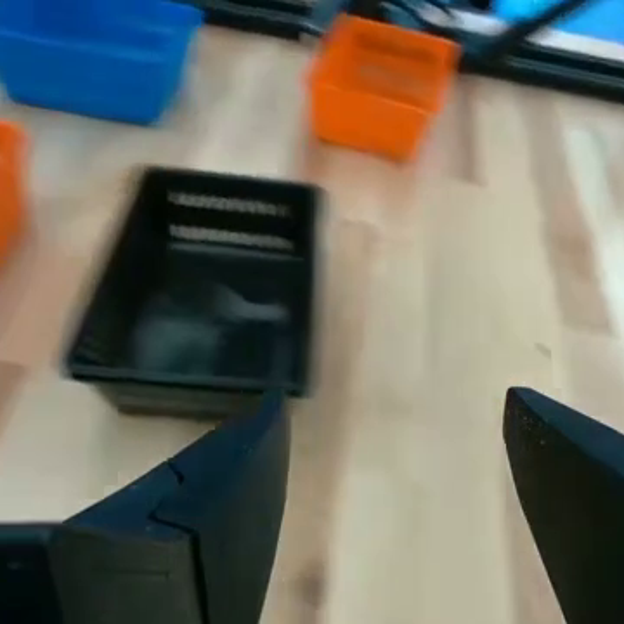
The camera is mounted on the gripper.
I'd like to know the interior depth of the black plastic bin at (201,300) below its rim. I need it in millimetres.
51
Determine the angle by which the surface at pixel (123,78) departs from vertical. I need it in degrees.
7
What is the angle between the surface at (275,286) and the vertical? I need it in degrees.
86
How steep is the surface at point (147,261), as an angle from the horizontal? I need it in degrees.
76
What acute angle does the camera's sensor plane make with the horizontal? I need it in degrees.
42
